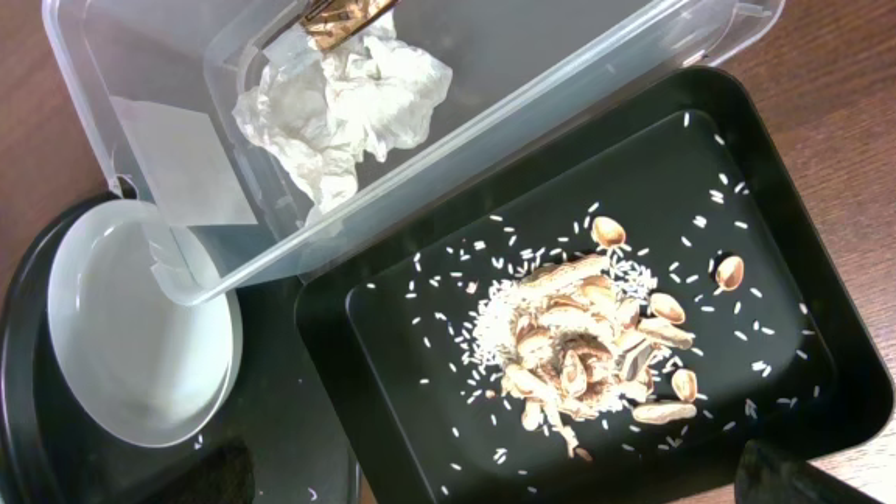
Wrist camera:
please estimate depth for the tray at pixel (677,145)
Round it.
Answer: 11 inches
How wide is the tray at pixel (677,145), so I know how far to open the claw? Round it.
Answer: 11 inches
